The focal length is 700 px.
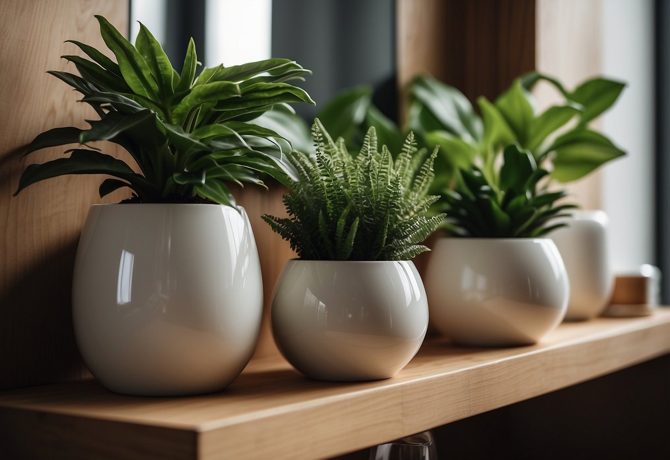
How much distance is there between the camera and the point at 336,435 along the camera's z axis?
59cm

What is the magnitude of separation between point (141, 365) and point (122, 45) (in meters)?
0.28

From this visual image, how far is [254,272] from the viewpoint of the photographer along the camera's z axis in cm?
66

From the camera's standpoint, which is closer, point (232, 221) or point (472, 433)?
point (232, 221)

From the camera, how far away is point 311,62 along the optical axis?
100 cm

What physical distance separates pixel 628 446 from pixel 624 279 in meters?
0.32

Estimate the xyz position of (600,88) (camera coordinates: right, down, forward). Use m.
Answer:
(0.44, -0.24, 1.17)

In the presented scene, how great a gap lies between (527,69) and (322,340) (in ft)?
2.84

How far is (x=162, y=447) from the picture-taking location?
50cm

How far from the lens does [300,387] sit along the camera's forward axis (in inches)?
26.5

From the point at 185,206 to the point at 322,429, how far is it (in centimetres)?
22

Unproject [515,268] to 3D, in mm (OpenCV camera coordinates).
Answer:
(239, 52, 928)

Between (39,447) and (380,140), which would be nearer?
(39,447)

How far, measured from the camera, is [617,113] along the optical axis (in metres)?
1.80

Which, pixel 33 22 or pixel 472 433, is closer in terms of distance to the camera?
pixel 33 22

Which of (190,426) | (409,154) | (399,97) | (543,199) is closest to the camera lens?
(190,426)

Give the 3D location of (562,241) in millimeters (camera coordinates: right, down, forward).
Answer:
(398, 21, 1228)

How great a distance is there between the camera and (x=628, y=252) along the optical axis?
178 centimetres

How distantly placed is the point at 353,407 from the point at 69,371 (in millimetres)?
300

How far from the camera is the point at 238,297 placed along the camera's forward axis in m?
0.63

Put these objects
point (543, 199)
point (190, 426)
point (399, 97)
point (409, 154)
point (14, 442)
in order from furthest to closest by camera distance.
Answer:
point (399, 97), point (543, 199), point (409, 154), point (14, 442), point (190, 426)

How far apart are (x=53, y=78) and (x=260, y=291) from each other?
30 centimetres

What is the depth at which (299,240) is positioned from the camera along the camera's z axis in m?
0.73
